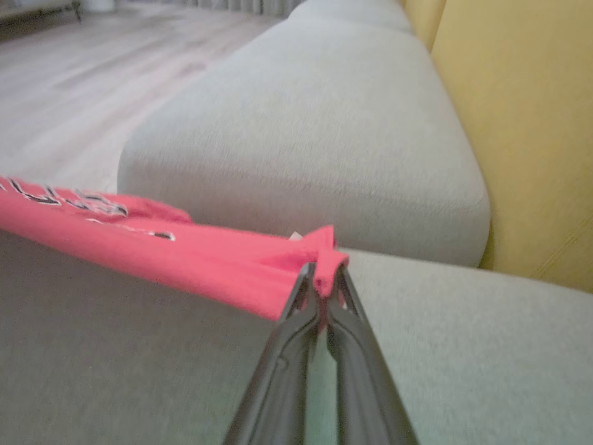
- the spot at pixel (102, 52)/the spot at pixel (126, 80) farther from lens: The spot at pixel (102, 52).
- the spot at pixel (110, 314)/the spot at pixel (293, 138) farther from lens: The spot at pixel (293, 138).
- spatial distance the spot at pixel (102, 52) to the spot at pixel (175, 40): 46.0 centimeters.
